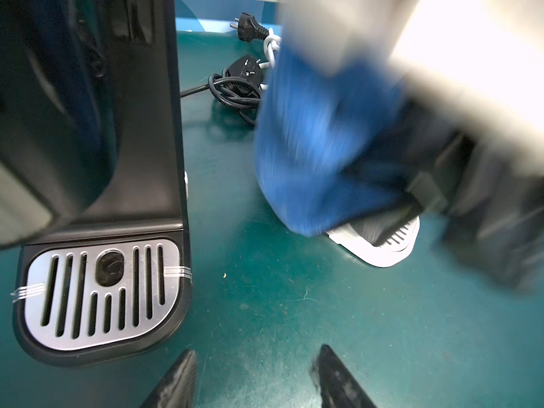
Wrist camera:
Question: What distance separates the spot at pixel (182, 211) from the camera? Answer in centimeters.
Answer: 19.0 cm

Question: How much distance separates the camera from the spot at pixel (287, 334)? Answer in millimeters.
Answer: 194 mm

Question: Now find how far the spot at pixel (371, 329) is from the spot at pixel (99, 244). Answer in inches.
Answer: 9.7 in

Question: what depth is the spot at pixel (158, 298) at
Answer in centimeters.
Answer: 16.3 cm

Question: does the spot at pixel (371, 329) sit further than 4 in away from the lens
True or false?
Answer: True

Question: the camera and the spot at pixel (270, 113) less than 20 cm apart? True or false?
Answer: True

